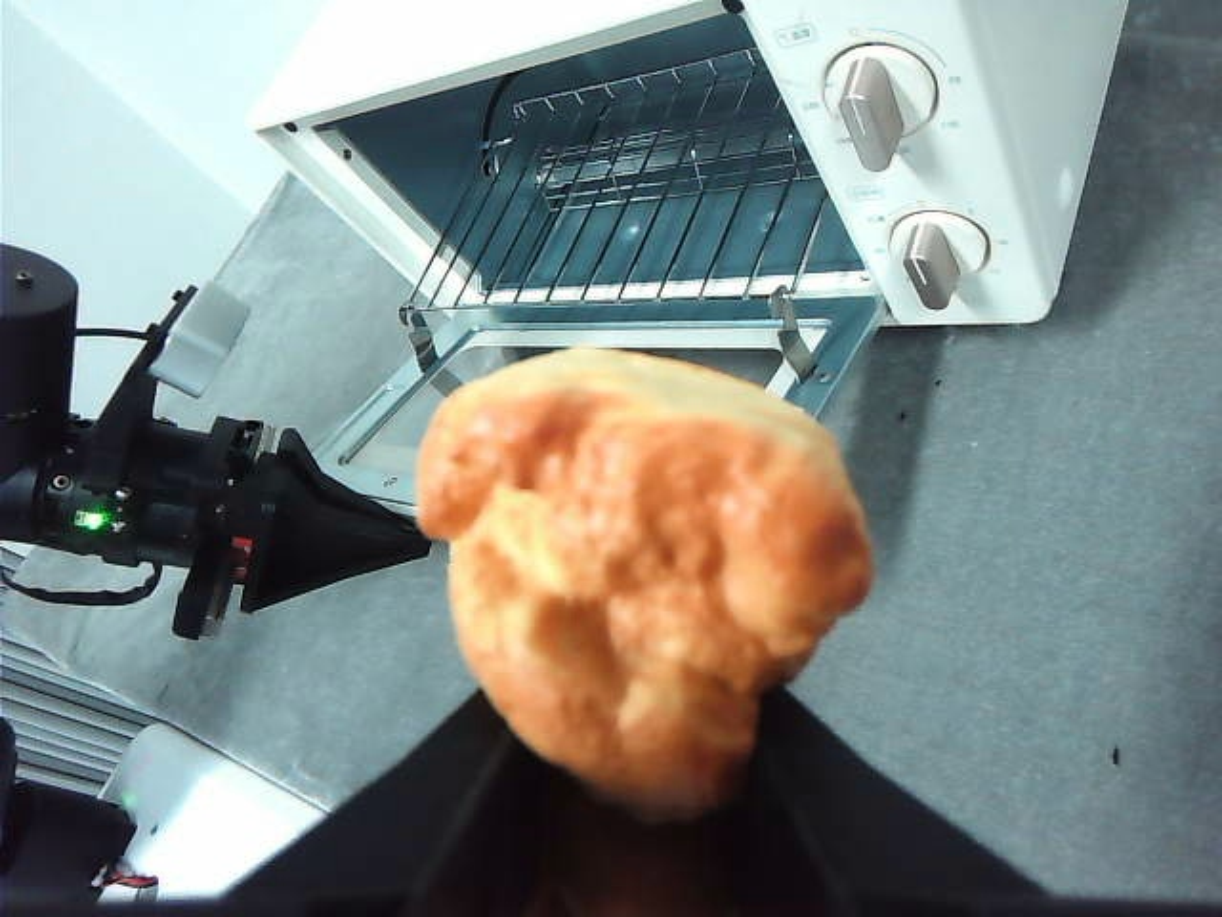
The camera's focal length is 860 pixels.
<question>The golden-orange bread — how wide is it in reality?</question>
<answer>4.5 cm</answer>
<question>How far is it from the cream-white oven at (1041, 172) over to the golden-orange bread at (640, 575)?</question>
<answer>29.6 cm</answer>
